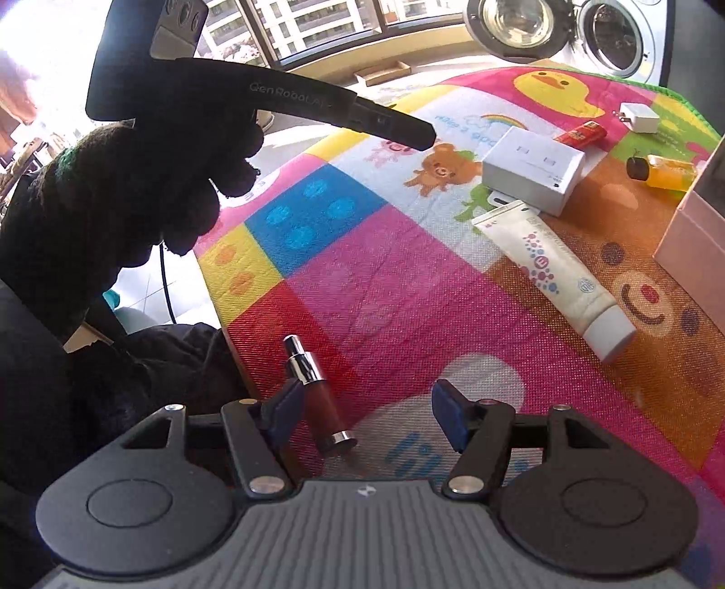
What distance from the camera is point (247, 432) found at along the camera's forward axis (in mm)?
77

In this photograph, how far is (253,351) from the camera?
0.719ft

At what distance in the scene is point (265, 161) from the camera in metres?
1.410

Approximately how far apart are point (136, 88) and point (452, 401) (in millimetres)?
187

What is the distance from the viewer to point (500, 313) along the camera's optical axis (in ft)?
0.637

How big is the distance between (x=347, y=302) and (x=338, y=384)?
0.056 m

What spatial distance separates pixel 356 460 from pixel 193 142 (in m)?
0.182

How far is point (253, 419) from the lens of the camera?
9.1 centimetres

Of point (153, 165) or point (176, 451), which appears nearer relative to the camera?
point (176, 451)

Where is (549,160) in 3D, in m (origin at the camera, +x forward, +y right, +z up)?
(0.217, 0.140, 0.112)

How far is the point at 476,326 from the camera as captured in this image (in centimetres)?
19.4

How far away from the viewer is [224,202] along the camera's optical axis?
12.78 inches

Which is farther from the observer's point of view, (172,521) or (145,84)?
(145,84)

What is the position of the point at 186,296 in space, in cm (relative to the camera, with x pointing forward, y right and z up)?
(105.4, -63.7, 3.3)

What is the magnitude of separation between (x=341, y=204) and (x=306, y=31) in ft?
7.038

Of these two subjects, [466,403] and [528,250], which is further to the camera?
[528,250]

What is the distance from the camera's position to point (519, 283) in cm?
20.1
